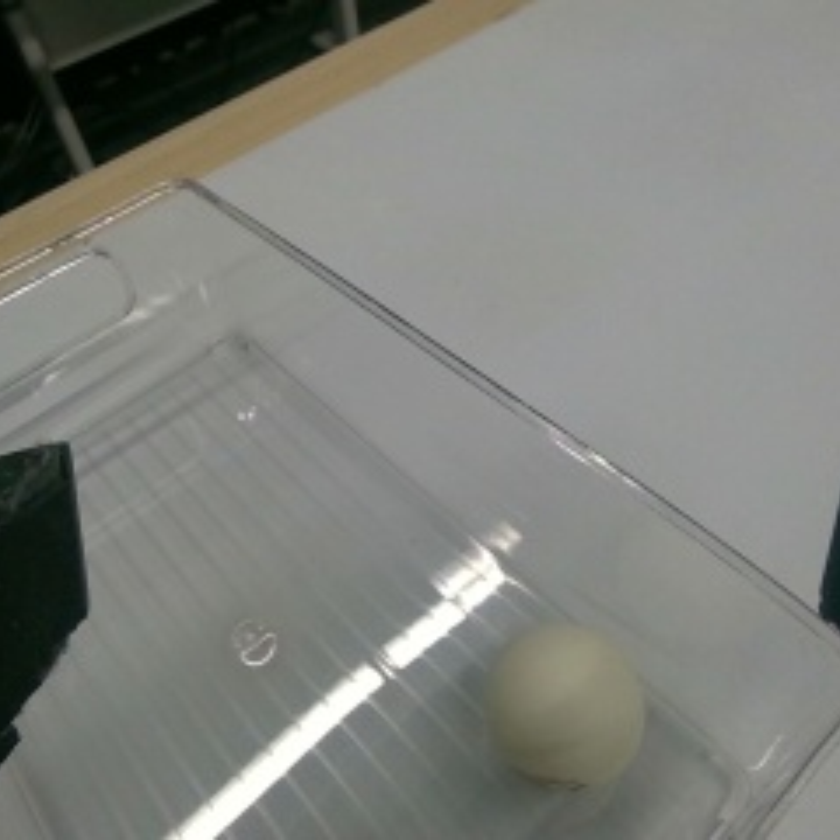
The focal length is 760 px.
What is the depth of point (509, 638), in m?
0.230
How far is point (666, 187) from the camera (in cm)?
36.5
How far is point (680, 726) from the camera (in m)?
0.209
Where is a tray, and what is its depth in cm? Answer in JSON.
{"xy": [344, 516], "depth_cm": 26.4}
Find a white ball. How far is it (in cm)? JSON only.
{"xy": [568, 715], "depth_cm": 17.6}
